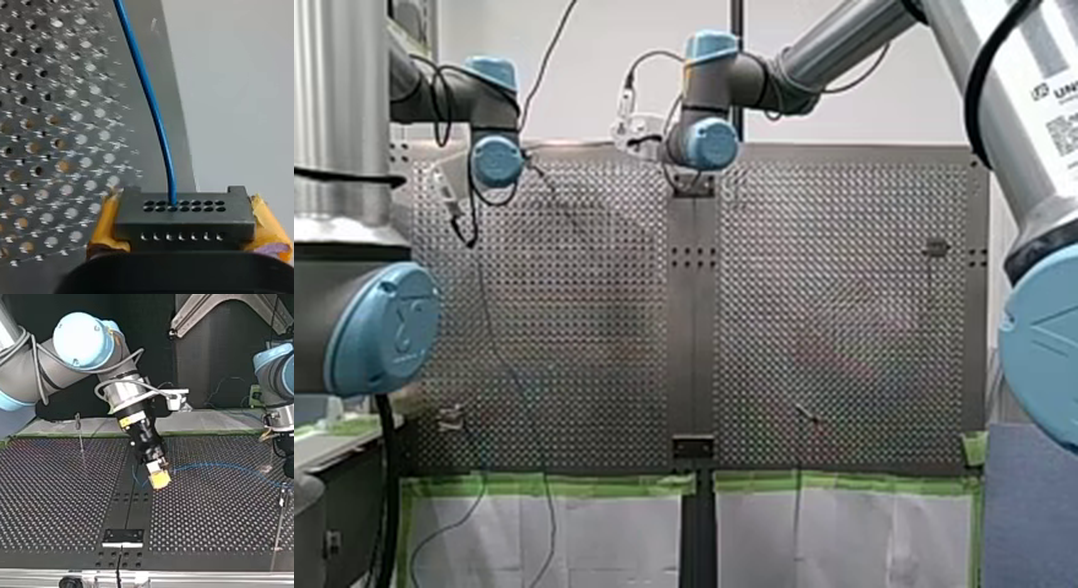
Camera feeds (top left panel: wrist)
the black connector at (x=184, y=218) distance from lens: 0.112 m.
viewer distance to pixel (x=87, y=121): 0.338 m.
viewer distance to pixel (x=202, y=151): 0.358 m.
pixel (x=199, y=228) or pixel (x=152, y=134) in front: Pixel (x=199, y=228).
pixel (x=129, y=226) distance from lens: 0.111 m.
